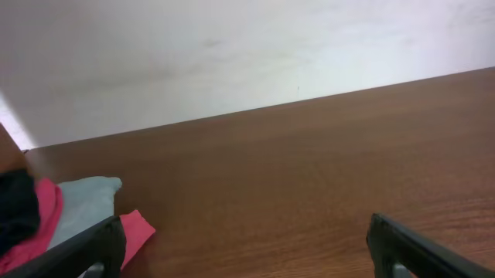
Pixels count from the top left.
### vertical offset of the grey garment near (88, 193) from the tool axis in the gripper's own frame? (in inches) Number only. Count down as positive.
5

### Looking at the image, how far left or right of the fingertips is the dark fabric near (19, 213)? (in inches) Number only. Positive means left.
9

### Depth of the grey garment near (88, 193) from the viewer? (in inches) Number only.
13

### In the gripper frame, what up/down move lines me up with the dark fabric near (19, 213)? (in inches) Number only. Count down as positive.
4

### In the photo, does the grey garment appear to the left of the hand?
yes

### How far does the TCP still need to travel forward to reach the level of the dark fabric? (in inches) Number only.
5

